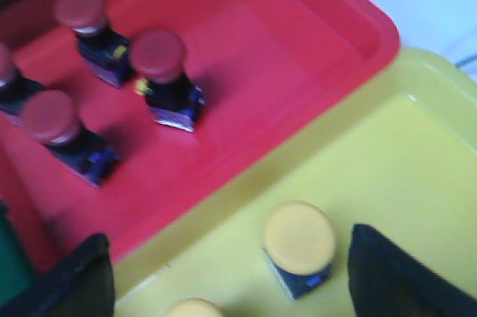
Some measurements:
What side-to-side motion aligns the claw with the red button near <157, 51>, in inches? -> Close to 1.9 inches to the left.
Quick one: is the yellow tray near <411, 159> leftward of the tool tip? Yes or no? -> No.
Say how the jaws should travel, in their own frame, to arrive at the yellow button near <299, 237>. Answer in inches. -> Move 1.5 inches to the right, 2.4 inches down and 4.1 inches forward.
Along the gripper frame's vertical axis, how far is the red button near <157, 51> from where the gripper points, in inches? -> For the arm to point straight at the red button near <157, 51>, its up/down shift in the gripper's own frame is 0.9 inches up.
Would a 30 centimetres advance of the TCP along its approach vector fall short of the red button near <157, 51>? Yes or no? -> No.
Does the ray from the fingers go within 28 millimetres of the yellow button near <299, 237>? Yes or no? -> No.
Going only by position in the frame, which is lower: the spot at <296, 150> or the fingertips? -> In the frame, the fingertips appear lower than the spot at <296, 150>.
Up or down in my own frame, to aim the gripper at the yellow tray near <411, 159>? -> To aim directly at the yellow tray near <411, 159>, the end effector must shift, in its own frame, down.
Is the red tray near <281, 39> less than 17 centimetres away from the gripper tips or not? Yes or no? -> No.
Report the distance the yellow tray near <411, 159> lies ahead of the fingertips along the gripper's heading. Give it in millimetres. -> 209 millimetres in the pointing direction.
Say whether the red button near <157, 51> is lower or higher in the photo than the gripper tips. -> In the photo, the red button near <157, 51> appears higher than the gripper tips.
